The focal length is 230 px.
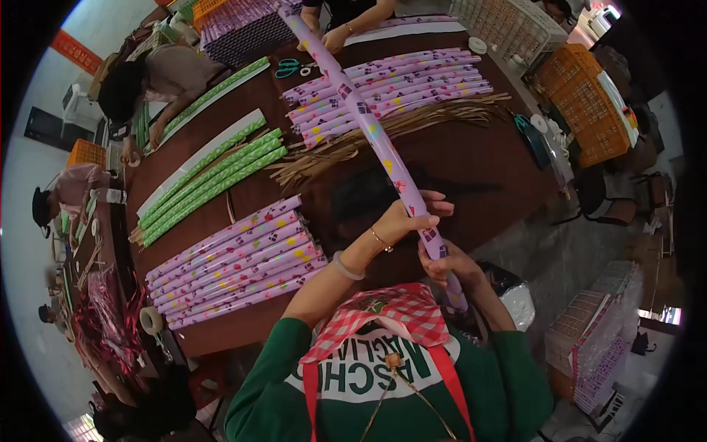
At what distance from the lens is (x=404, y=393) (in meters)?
0.183

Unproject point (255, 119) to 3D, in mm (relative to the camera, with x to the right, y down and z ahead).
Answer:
(-298, -343, 637)

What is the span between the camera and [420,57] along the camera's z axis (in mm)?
587

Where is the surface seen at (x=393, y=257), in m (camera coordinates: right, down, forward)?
(0.155, 0.106, 0.732)

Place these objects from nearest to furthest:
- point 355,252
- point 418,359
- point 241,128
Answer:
point 418,359
point 355,252
point 241,128

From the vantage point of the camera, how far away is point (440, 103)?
0.598m

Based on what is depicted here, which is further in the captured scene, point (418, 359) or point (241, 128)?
point (241, 128)

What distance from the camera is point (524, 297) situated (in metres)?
0.757

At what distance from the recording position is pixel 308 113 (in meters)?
0.616

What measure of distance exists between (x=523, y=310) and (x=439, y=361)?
0.912 m

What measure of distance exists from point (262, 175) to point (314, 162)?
170mm

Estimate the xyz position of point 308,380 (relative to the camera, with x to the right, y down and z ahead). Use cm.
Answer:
(-4.3, 17.4, 20.7)

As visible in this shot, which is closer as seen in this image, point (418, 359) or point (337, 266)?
point (418, 359)

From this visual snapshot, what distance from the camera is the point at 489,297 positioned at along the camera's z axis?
1.177ft

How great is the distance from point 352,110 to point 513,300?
0.988 metres

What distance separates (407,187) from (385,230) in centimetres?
7.7

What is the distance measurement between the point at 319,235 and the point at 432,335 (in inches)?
16.77

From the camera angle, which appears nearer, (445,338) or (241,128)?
(445,338)

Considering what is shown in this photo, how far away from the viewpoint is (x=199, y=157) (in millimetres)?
641

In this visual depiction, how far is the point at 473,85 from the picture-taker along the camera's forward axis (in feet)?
1.957

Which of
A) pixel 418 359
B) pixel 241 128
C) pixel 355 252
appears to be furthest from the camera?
pixel 241 128

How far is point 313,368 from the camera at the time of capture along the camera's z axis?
0.229 metres

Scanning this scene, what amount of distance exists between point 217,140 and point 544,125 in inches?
48.76
